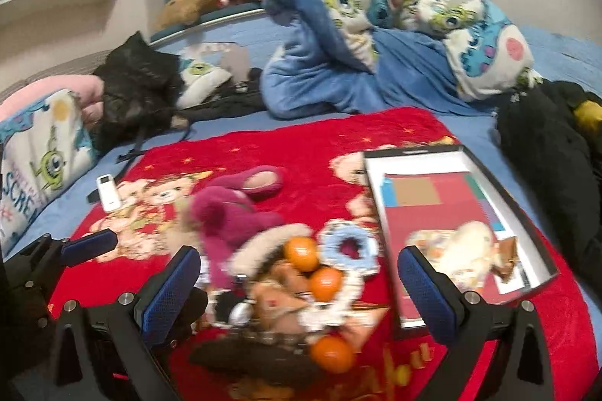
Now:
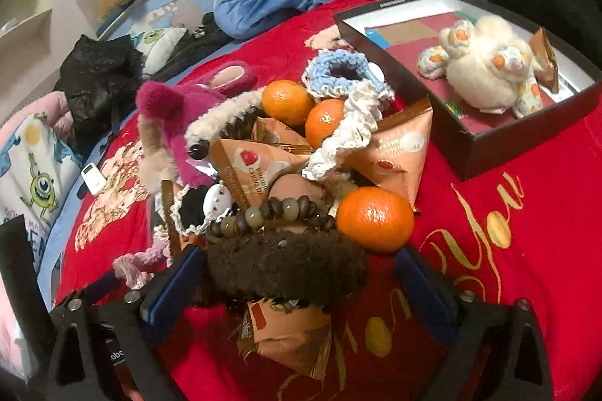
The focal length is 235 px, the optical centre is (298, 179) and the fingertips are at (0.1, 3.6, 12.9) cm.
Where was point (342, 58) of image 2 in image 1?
[350, 234]
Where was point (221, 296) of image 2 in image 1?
[230, 369]
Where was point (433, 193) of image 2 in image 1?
[373, 344]
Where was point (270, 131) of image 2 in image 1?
[287, 275]
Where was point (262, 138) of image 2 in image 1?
[280, 280]
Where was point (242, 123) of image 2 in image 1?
[269, 261]
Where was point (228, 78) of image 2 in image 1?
[260, 182]
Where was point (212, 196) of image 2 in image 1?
[240, 310]
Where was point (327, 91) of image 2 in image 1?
[331, 263]
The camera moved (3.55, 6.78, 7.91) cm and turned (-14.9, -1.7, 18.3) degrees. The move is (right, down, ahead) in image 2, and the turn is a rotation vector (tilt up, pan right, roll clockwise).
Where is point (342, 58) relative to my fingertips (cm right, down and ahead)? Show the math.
Match in image 1: (350, 234)
Lens distortion: too large to triangulate
Estimated depth ≈ 16.4 cm
Right of the camera ≈ 3.4 cm
Down from the camera ≈ -9.4 cm
From the fingertips = (right, down, depth) − fingertips = (3.4, -9.4, 16.4) − (0.1, 3.6, 12.9) = (3.3, -13.0, 3.5) cm
Would the fingertips close on that exact spot? no
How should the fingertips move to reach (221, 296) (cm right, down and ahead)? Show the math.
Match in image 1: (230, 369)
Lens distortion: too large to triangulate
Estimated depth ≈ 11.6 cm
Right of the camera ≈ -4.4 cm
Down from the camera ≈ 6.6 cm
From the fingertips = (right, down, depth) − fingertips = (-4.4, 6.6, 11.6) − (0.1, 3.6, 12.9) = (-4.5, 3.0, -1.3) cm
Would the fingertips close on that exact spot? no
